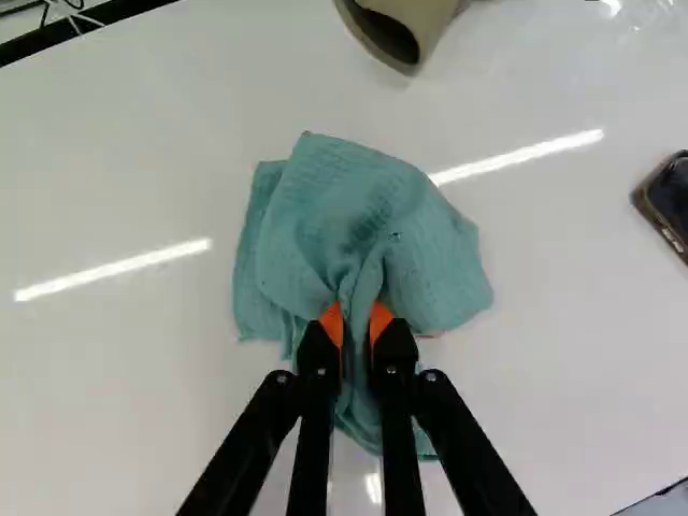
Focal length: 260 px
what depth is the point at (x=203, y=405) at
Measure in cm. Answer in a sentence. In this image, the depth of the point at (x=203, y=405) is roughly 20.5 cm.
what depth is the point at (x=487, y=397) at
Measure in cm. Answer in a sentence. In this image, the depth of the point at (x=487, y=397) is roughly 20.6 cm.
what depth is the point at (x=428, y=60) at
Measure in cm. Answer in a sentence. In this image, the depth of the point at (x=428, y=60) is roughly 25.5 cm.
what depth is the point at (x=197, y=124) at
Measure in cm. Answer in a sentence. In this image, the depth of the point at (x=197, y=124) is roughly 24.4 cm.
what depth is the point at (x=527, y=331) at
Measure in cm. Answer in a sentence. In this image, the depth of the point at (x=527, y=331) is roughly 21.4 cm.
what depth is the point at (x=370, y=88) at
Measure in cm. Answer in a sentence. In this image, the depth of the point at (x=370, y=88) is roughly 25.1 cm.
